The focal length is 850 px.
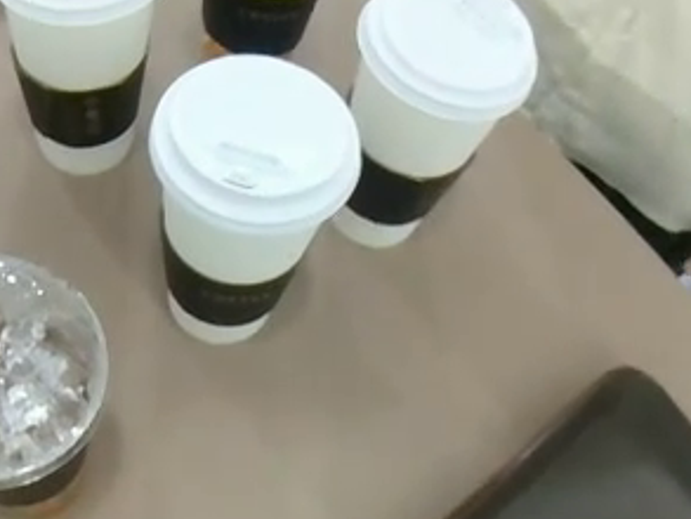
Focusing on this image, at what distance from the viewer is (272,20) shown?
0.49 meters

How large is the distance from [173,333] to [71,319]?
17.3 centimetres

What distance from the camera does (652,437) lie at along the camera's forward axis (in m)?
0.51

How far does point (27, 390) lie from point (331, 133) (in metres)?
0.16

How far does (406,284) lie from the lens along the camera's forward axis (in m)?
0.53

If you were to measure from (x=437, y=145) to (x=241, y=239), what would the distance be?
12.2cm

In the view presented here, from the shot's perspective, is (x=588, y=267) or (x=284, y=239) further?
(x=588, y=267)

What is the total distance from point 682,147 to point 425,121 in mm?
306

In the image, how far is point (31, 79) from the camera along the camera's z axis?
42.9 centimetres

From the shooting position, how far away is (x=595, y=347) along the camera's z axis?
538 mm

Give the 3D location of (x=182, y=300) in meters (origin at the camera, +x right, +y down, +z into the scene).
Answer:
(-0.085, 0.021, 0.442)

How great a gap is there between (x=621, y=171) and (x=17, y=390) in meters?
0.54

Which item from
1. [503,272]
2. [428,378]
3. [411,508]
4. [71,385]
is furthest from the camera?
[503,272]

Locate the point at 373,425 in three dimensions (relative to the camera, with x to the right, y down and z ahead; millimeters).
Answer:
(17, 94, 478)

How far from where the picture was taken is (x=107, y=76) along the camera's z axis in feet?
1.41

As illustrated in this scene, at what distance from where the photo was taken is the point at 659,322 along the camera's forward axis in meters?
0.56

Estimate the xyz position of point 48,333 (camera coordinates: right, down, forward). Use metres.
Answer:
(-0.106, 0.025, 0.292)

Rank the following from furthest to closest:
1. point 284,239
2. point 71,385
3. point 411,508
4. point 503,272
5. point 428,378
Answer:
point 503,272
point 428,378
point 411,508
point 284,239
point 71,385

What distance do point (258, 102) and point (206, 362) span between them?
174 mm

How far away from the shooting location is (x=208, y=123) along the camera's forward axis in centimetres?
34.5

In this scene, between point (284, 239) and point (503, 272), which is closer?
point (284, 239)

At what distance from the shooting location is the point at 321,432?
468mm

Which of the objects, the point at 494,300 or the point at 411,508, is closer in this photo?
the point at 411,508
